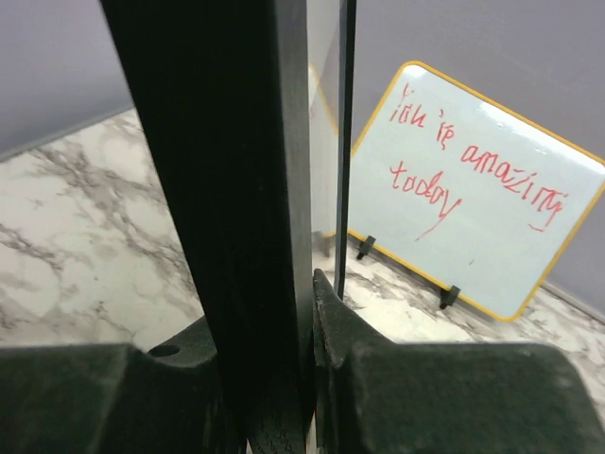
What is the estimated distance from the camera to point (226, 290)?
6.4 centimetres

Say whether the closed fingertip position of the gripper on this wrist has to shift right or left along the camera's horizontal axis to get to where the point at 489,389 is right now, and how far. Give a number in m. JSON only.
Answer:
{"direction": "right", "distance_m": 0.022}

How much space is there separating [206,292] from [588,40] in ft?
2.173

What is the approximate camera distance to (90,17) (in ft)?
1.783

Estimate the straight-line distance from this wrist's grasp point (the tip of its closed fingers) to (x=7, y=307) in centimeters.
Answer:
37.7

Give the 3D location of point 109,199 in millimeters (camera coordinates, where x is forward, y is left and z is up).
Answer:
(505, 269, 42)

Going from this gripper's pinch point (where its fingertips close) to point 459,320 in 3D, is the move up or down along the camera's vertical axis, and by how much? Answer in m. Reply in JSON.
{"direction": "down", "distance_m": 0.121}

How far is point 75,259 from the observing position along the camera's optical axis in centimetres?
43.1

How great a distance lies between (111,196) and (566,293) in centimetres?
82.2

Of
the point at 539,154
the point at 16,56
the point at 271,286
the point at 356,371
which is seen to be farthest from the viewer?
the point at 539,154

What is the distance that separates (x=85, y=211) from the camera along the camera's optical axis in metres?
0.480

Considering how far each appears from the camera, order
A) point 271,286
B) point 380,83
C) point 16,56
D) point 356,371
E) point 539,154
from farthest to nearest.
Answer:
point 380,83
point 539,154
point 16,56
point 271,286
point 356,371

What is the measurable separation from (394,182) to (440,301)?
201mm

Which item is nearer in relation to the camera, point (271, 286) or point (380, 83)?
point (271, 286)

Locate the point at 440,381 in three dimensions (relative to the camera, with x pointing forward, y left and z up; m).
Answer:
(0.033, -0.012, -0.014)

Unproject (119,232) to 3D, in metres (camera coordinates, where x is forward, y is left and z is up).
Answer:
(0.476, 0.240, -0.003)

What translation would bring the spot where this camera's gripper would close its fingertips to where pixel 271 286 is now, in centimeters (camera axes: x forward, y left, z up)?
(-8.7, 0.0, 1.0)

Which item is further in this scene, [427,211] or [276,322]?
[427,211]

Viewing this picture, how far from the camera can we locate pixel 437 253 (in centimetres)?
57.5

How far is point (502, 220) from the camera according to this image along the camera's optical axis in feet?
1.834

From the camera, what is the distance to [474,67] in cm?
58.0

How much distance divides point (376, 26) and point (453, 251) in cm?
38.7

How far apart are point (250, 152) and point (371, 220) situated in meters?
0.548

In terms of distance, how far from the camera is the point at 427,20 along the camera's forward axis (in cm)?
57.2

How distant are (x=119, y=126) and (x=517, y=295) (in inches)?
27.26

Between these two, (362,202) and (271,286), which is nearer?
(271,286)

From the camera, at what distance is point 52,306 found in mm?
388
